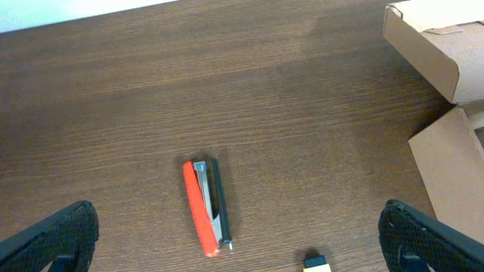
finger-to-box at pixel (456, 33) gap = 14.7 inches
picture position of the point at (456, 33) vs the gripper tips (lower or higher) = higher
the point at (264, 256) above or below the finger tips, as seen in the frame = below
